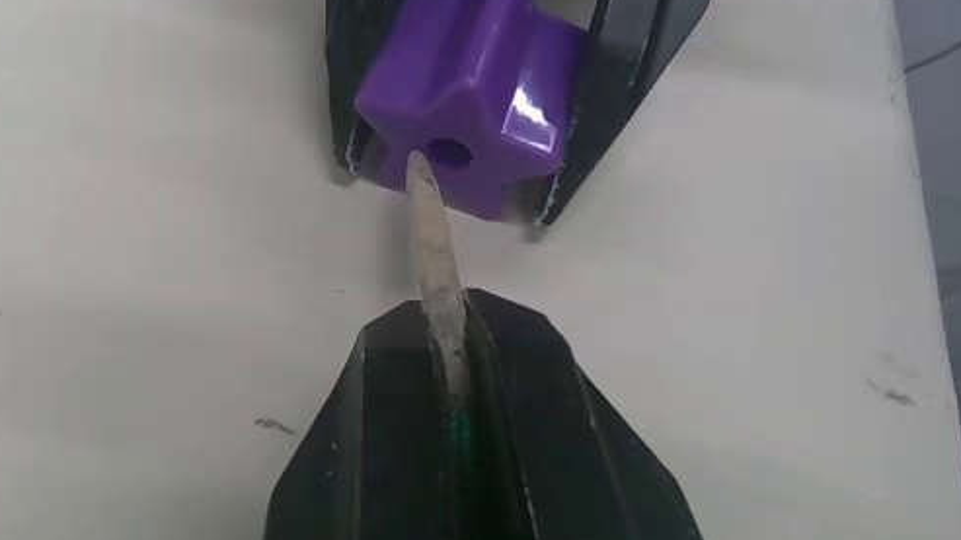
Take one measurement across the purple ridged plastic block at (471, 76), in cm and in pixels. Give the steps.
True size ≈ 3.2 cm
Opposite edges: (383, 47), (569, 109)
Size in the image = √((569 − 383)² + (109 − 47)²) = 196 px
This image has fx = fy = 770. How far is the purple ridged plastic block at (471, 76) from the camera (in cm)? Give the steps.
Distance from the camera = focal length × true size ÷ size in the image = 770 × 3.2 ÷ 196 = 12.6 cm
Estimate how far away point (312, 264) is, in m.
0.130
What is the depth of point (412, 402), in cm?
7.1
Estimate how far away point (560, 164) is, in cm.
12.4
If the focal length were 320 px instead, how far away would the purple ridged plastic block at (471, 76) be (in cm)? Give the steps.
Distance from the camera = focal length × true size ÷ size in the image = 320 × 3.2 ÷ 196 = 5.2 cm
